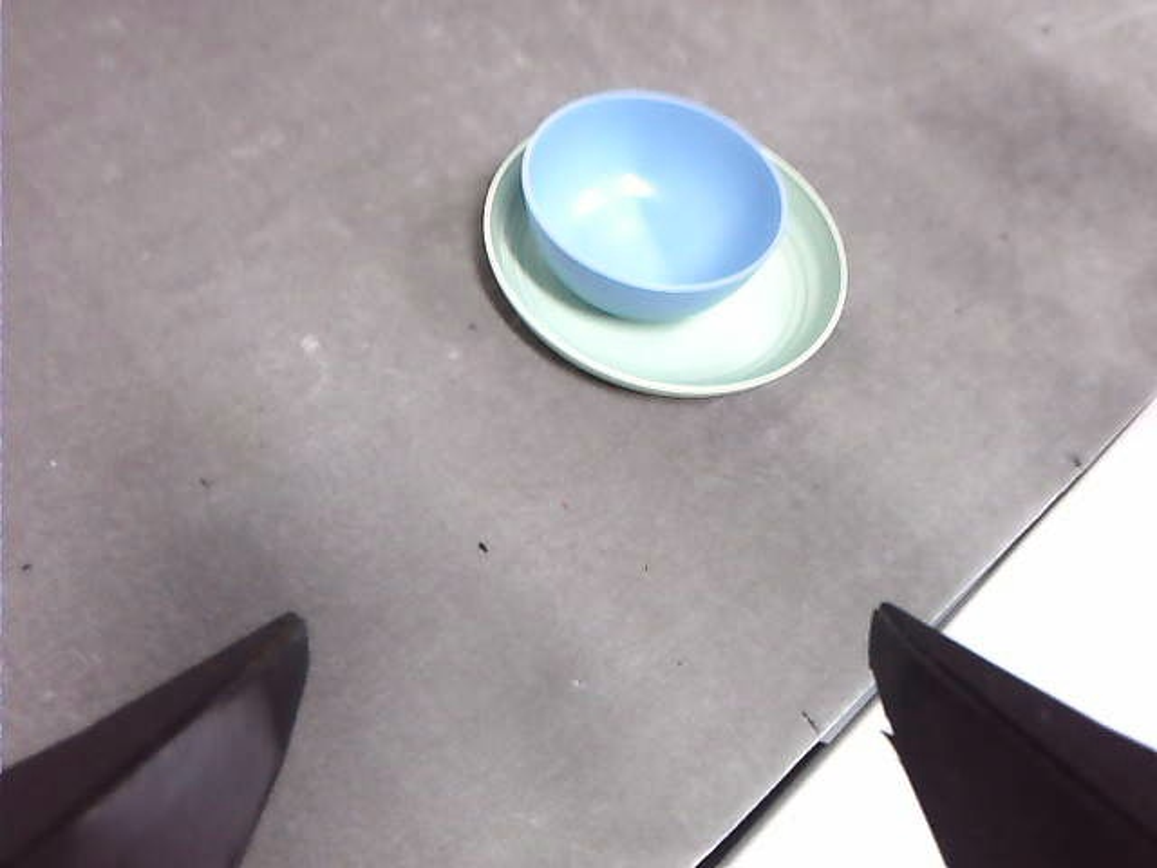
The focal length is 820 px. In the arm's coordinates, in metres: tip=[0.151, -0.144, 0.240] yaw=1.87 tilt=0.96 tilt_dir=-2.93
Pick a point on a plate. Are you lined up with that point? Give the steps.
Plate: pixel (769, 317)
Spot straight below the gripper: (522, 847)
Error right in the picture ≈ 0.128 m
Error up in the picture ≈ 0.268 m
Picture right, in the arm's axes = (cos(yaw), sin(yaw)) = (cos(1.87), sin(1.87)) = (-0.295, 0.956)
Picture up, in the arm's axes = (-sin(yaw), cos(yaw)) = (-0.956, -0.295)
Move = error right · picture right + error up · picture up = 0.128 · (-0.295, 0.956) + 0.268 · (-0.956, -0.295) = (-0.294, 0.043) m
New position = tip + move = (0.151, -0.144) + (-0.294, 0.043) = (-0.143, -0.101) m
Length of the move = √((-0.294)² + 0.043²) = 0.297 m
Lined up (within 0.02 m)? 0.297 ≥ 0.02, so no
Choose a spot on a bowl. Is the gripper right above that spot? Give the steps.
Bowl: pixel (651, 201)
Spot straight below the gripper: (522, 847)
Error right in the picture ≈ 0.059 m
Error up in the picture ≈ 0.330 m
Picture right, in the arm's axes = (cos(yaw), sin(yaw)) = (cos(1.87), sin(1.87)) = (-0.295, 0.956)
Picture up, in the arm's axes = (-sin(yaw), cos(yaw)) = (-0.956, -0.295)
Move = error right · picture right + error up · picture up = 0.059 · (-0.295, 0.956) + 0.330 · (-0.956, -0.295) = (-0.333, -0.041) m
New position = tip + move = (0.151, -0.144) + (-0.333, -0.041) = (-0.182, -0.185) m
Length of the move = √((-0.333)² + (-0.041)²) = 0.336 m
Lined up (within 0.02 m)? 0.336 ≥ 0.02, so no
